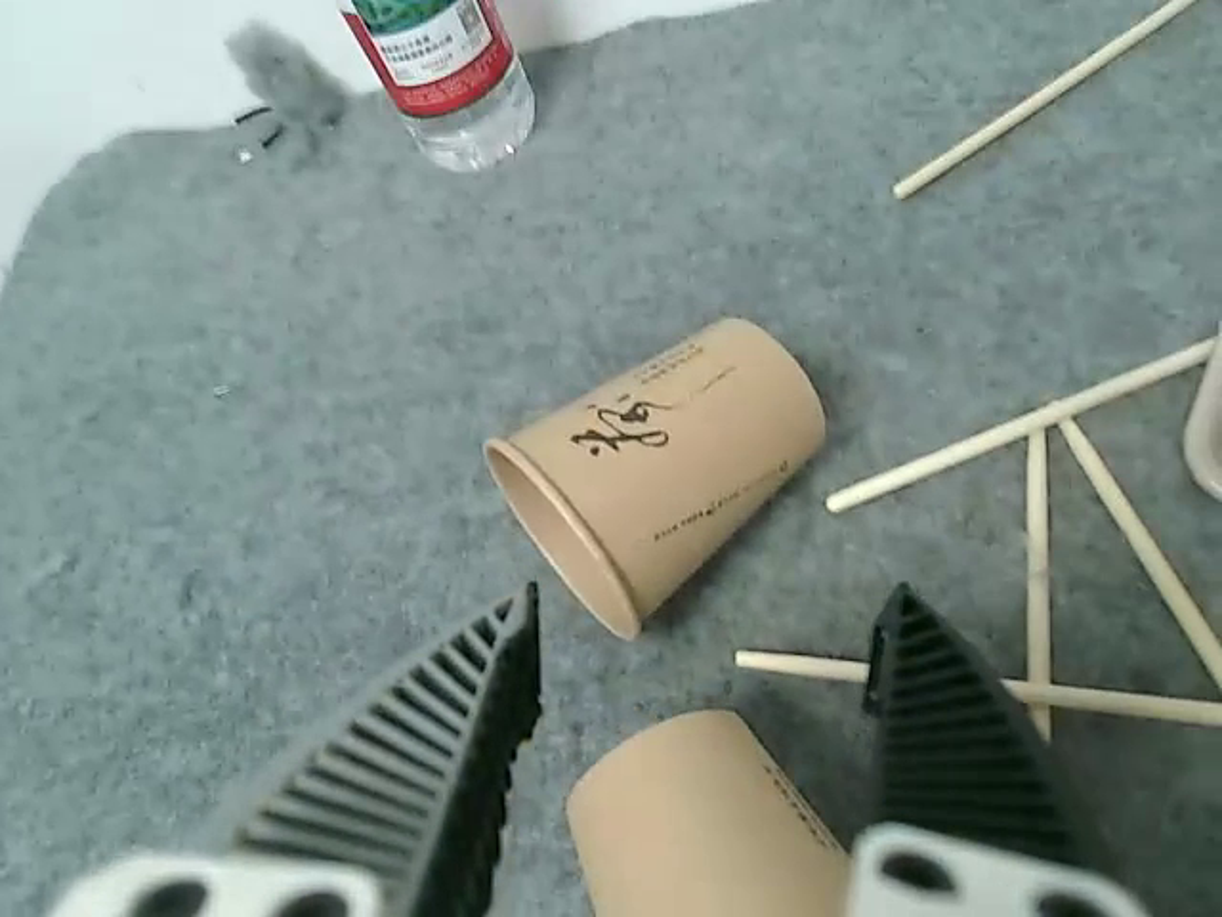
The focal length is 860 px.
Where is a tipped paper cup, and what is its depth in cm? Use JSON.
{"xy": [659, 470], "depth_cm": 24.2}
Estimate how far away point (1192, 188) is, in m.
0.304
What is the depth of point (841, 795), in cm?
24.0
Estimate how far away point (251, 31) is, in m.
0.475
